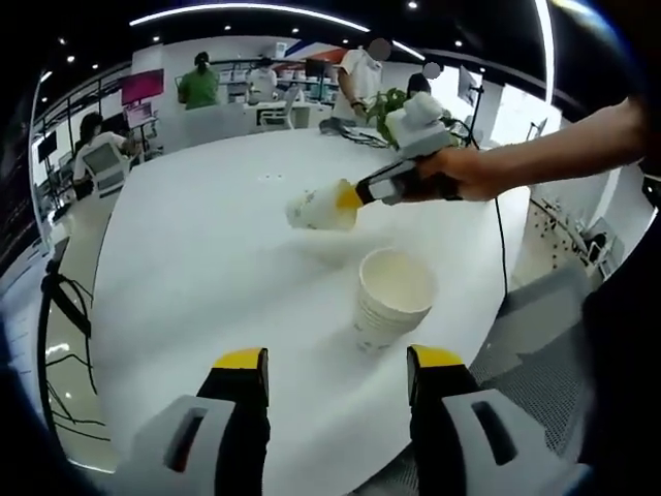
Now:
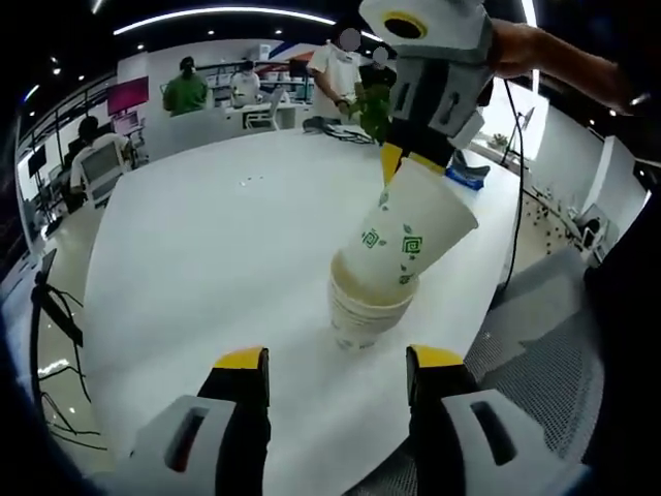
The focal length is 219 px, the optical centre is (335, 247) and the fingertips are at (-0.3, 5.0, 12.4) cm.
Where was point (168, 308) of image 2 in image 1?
[179, 303]
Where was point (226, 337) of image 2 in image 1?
[237, 335]
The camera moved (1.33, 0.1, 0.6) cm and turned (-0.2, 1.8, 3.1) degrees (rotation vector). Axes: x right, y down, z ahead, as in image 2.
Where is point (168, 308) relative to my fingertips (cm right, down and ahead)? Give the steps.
Match in image 1: (179, 303)
Lens distortion: too large to triangulate
Depth by eye: about 23.3 cm
Right of the camera: about -23.5 cm
Down from the camera: about 8.6 cm
From the fingertips = (right, down, depth) - fingertips = (-23.5, 8.6, 23.3) - (-0.3, 5.0, 12.4) = (-23.2, 3.6, 10.9) cm
Would the fingertips close on that exact spot? no
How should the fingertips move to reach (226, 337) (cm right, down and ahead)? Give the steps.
Match in image 1: (237, 335)
Lens distortion: too large to triangulate
Depth by eye: about 22.4 cm
Right of the camera: about -13.1 cm
Down from the camera: about 10.9 cm
From the fingertips = (right, down, depth) - fingertips = (-13.1, 10.9, 22.4) - (-0.3, 5.0, 12.4) = (-12.8, 5.9, 10.0) cm
Would the fingertips close on that exact spot? no
